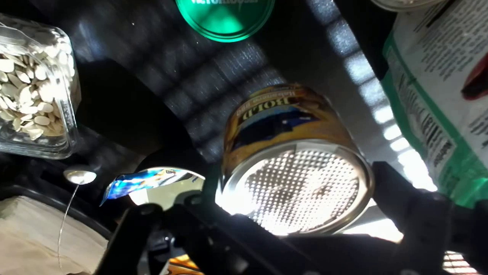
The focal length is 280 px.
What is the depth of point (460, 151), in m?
0.166
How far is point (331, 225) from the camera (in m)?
0.166
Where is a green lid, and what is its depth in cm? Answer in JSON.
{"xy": [228, 18], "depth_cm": 25.8}
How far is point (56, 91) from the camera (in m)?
0.258
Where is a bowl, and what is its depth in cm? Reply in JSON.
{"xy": [173, 194], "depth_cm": 39.7}
